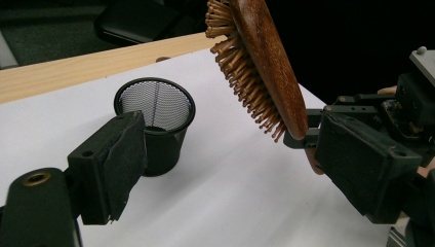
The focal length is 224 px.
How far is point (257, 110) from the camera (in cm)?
16.1
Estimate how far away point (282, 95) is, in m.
0.15
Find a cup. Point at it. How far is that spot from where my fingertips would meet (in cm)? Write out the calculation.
Where the fingertips would meet: at (237, 127), depth ≈ 11.2 cm
Cup: at (156, 134), depth ≈ 22.6 cm
Ahead = object depth − fingertip depth = 22.6 − 11.2 = 11.4 cm
Right of the fingertips ≈ -7.2 cm
Down from the fingertips ≈ 0.9 cm
Straight-line distance = √(ahead² + right² + down²) = √(11.4² + (-7.2)² + 0.9²) = 13.5 cm
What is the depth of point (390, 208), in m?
0.07
